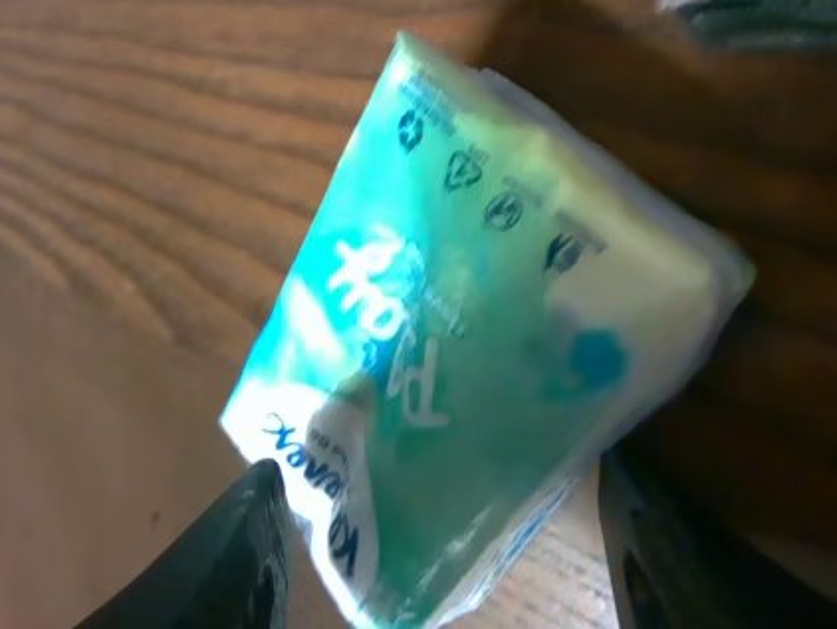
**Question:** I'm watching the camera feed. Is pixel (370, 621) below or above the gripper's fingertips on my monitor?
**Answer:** below

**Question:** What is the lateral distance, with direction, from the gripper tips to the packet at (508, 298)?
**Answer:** 0.009 meters to the right

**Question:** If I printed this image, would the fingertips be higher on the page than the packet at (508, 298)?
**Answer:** no

